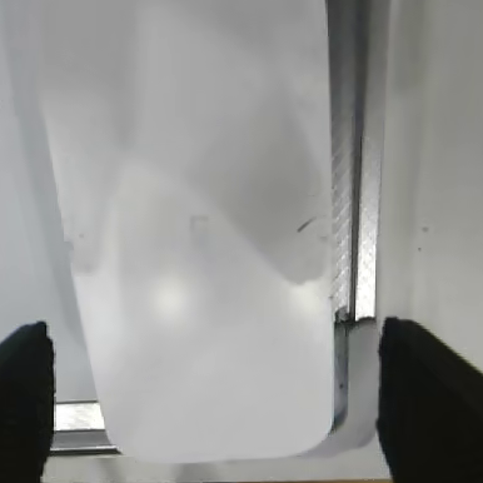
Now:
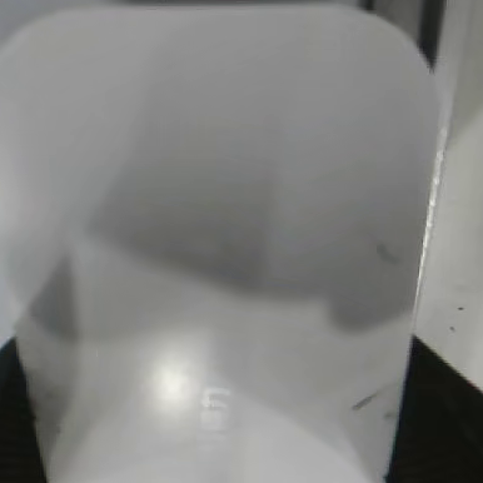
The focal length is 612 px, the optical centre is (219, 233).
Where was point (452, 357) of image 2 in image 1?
[414, 272]
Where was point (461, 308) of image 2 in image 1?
[417, 222]
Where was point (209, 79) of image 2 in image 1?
out of view
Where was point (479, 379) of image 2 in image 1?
[440, 295]
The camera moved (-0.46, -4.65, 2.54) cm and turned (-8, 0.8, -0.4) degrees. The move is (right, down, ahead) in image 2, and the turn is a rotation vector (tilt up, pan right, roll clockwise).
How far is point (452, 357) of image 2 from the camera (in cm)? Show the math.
Same point in image 1: (414, 272)
Lens distortion: small
With the camera's turn undone = (414, 272) rotated by (8, -0.8, 0.4) degrees = (405, 188)
Shift in y = 188 - 357 = -169 px
Pixels from centre = 188 - 233 = -45 px
Depth = (focal length * move down - pixels from centre * move ahead) / shift = (612 * (-4.65) - (-45) * 2.54) / (-169) = (-2845.8 - (-114.3)) / (-169) = -2731.5 / (-169) = 16.2 cm
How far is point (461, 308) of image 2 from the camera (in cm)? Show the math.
Same point in image 1: (417, 222)
Lens distortion: small
With the camera's turn undone = (417, 222) rotated by (8, -0.8, 0.4) degrees = (410, 137)
Shift in y = 137 - 308 = -171 px
Pixels from centre = 137 - 233 = -96 px
Depth = (focal length * move down - pixels from centre * move ahead) / shift = (612 * (-4.65) - (-96) * 2.54) / (-171) = (-2845.8 - (-243.84)) / (-171) = -2601.96 / (-171) = 15.2 cm
